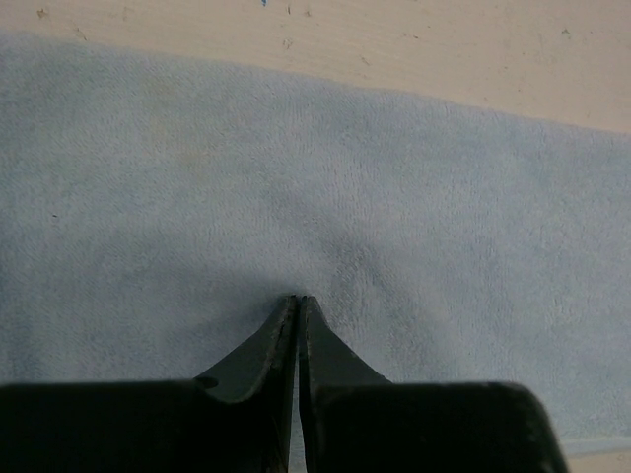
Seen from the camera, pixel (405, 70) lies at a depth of 169 mm.
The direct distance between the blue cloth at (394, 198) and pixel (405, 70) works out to 58 mm.
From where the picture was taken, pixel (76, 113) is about 131 mm away.
